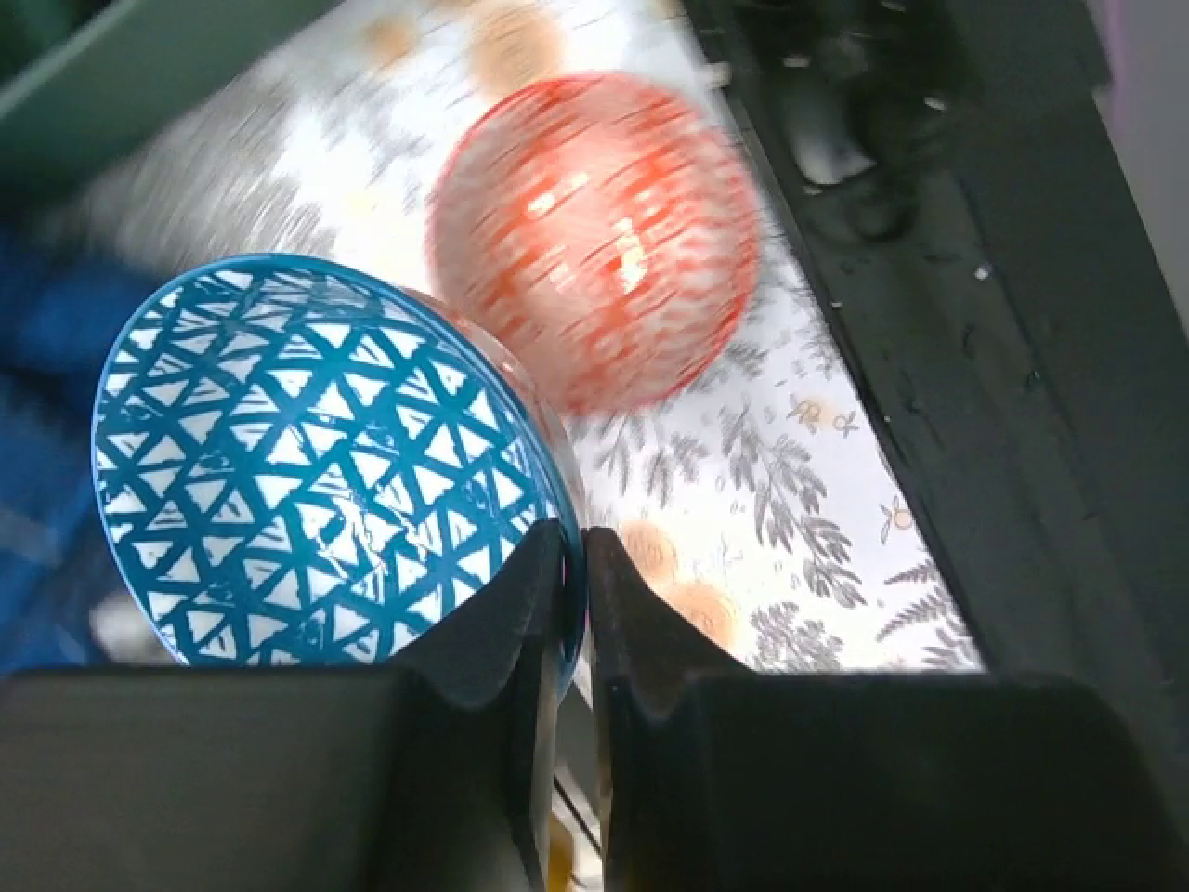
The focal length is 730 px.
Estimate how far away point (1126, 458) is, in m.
0.302
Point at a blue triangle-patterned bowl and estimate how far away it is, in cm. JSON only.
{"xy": [316, 465], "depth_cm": 17.9}
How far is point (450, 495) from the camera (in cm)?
17.4
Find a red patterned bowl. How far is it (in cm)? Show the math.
Position in the image: (595, 233)
Endpoints: (481, 117), (721, 353)
Apparent span = √((721 − 481)² + (353 − 117)²) = 337 px
Actual span ≈ 11.7 cm
Distance from the camera = focal length × actual span / apparent span = 730 × 11.7 / 337 = 25.3 cm
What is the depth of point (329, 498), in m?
0.181
